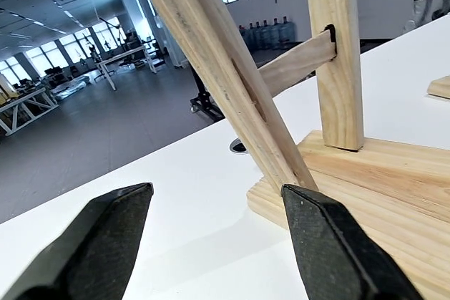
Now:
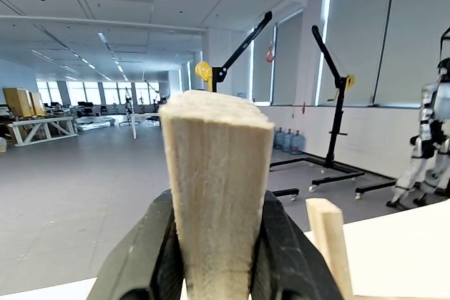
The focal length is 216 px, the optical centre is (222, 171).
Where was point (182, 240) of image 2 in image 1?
moved
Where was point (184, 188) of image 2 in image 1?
moved
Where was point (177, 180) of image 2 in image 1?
moved
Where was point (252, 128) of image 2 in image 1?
moved
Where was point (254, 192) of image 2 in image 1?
moved
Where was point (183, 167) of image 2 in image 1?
moved
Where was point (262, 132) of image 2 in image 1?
moved
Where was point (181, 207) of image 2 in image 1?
moved
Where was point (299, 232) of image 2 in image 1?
on the gripper
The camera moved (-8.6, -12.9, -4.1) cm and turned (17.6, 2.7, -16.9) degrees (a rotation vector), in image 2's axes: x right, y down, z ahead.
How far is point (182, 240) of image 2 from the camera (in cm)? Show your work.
Same point in image 1: it moved, so can't triangulate
Depth by eye ≈ 6.5 cm
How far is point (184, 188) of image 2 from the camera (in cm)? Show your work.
Same point in image 1: it moved, so can't triangulate
Depth by eye ≈ 5.8 cm
